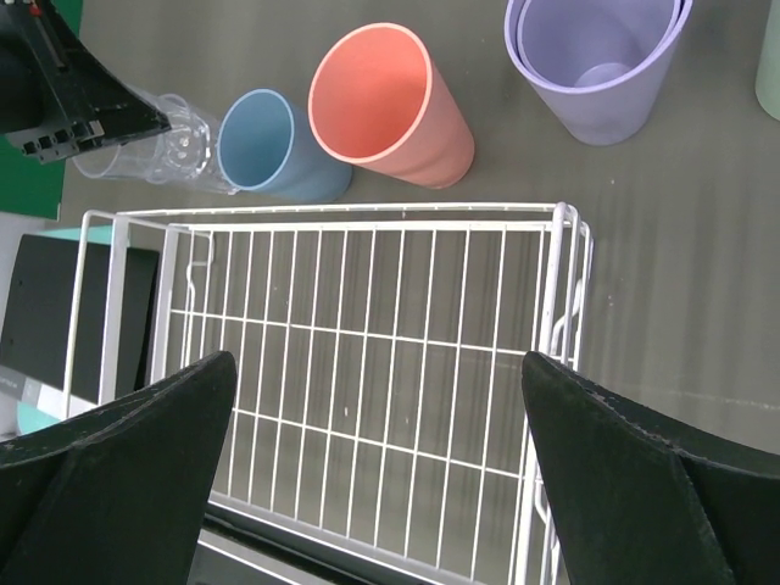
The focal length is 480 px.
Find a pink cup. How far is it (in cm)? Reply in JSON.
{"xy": [385, 115], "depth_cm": 36.8}
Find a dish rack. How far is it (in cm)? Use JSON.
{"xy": [380, 326], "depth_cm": 42.2}
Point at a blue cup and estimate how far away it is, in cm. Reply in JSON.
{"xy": [269, 152], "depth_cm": 41.8}
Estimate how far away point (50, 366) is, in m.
0.65
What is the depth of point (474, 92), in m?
0.39
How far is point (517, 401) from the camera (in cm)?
36.4
